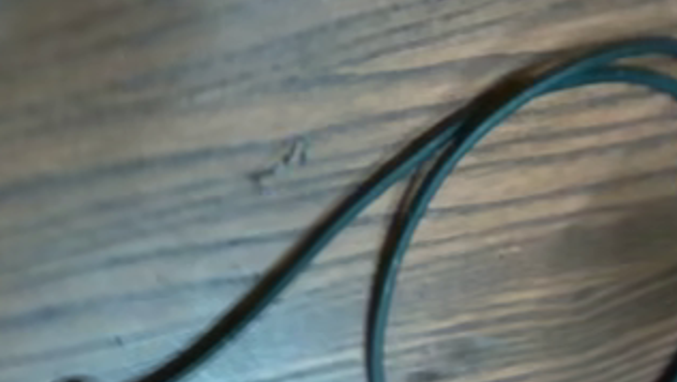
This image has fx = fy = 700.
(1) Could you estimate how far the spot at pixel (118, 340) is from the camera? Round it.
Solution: Roughly 16 cm from the viewpoint.
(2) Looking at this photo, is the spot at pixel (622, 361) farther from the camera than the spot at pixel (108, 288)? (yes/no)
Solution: Yes.
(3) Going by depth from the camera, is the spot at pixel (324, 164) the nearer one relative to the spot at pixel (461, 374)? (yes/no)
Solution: Yes.
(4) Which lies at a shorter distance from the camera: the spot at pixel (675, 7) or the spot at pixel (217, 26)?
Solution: Looks like the spot at pixel (217, 26).
